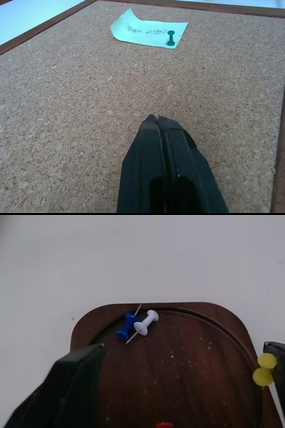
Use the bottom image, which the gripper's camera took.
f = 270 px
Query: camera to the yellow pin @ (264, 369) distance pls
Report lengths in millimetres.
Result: 98
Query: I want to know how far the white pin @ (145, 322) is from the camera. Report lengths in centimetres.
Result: 15.0
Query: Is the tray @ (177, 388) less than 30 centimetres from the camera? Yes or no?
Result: yes
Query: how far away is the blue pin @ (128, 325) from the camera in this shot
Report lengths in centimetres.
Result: 14.8
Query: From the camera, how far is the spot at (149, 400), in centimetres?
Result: 12.8
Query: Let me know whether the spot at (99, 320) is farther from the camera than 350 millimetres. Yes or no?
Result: no
